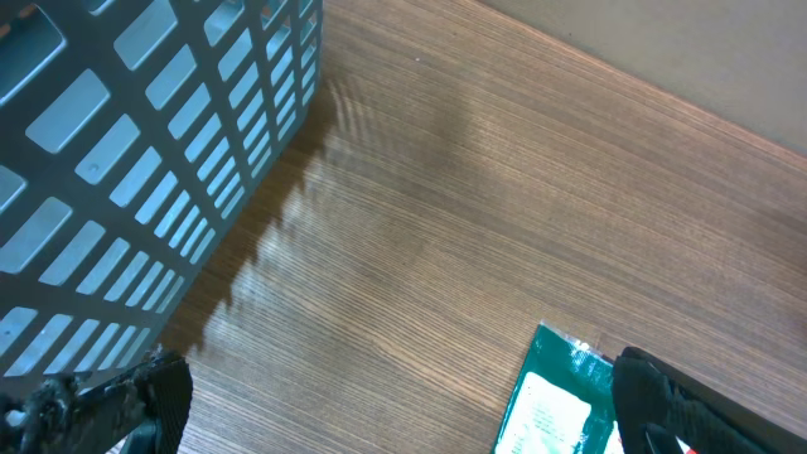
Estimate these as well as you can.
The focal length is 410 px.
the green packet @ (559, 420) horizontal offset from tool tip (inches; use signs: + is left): -4.5
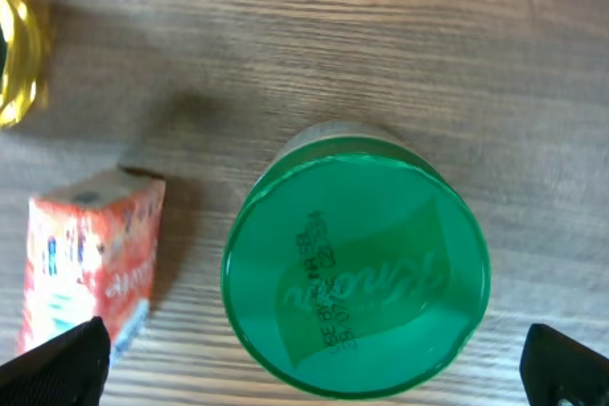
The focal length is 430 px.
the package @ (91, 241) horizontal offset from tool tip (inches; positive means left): 2.8
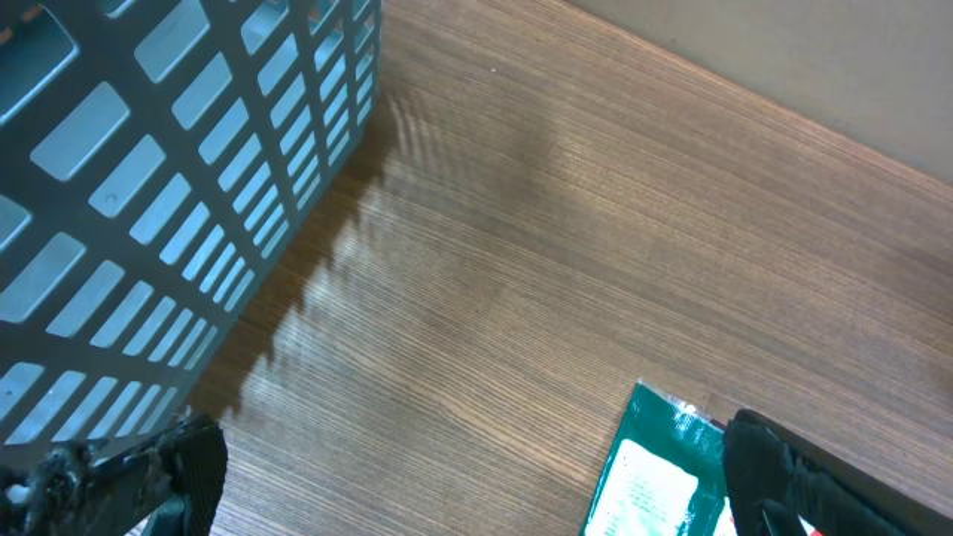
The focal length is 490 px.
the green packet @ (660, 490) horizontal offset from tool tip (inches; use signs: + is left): -4.5
